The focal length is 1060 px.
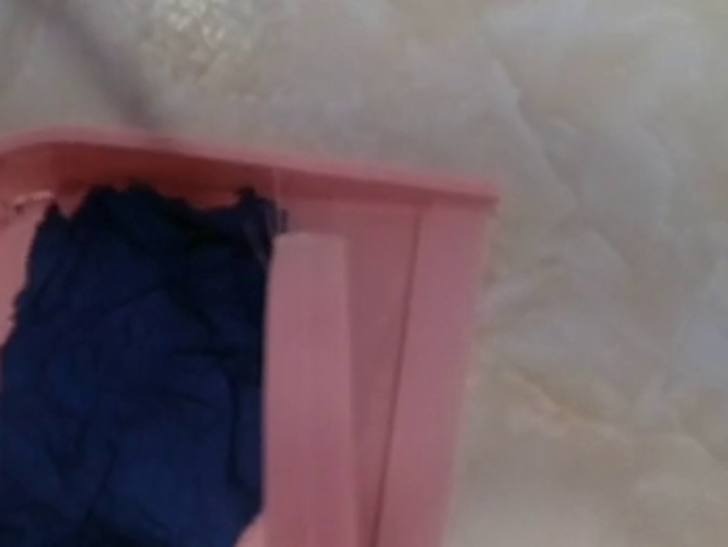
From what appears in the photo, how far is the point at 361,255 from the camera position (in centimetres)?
23.4

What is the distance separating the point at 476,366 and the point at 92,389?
84 millimetres

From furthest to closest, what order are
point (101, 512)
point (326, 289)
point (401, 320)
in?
point (401, 320), point (101, 512), point (326, 289)

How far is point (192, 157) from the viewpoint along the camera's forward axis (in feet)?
0.68

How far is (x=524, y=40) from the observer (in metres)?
0.24

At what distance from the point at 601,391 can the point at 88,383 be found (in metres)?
0.11

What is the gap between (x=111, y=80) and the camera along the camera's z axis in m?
0.23

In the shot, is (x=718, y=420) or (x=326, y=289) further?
(x=718, y=420)

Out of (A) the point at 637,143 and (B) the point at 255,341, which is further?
(A) the point at 637,143

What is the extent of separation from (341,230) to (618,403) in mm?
75

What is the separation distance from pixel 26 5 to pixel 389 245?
0.10 metres

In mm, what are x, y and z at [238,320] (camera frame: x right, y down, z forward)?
(-26, 10, 216)

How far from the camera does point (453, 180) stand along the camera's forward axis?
23.3cm

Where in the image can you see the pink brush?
(353,514)

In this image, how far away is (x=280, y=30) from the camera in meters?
0.23

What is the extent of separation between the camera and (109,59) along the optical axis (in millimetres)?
229

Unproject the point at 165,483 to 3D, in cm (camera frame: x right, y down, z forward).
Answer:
(-4.1, 4.3, 21.4)

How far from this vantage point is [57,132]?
198mm
